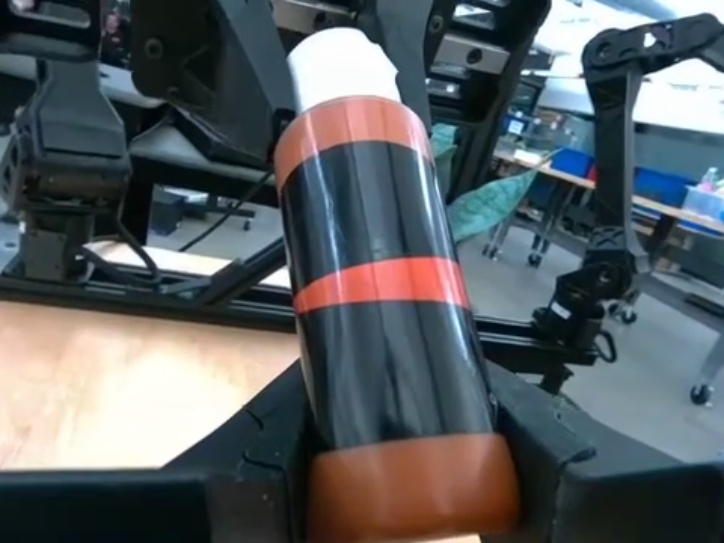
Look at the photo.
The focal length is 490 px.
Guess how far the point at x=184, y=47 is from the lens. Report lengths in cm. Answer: Roughly 13.7cm.
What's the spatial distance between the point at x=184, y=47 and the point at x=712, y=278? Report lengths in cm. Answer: Estimated: 467.2cm.
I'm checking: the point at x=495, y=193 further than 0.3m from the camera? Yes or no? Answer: yes
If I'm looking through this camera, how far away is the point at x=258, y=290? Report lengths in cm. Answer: 52.3cm, roughly.
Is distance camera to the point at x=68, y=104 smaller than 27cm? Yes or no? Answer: no
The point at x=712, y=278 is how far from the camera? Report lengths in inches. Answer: Approximately 153.4in.
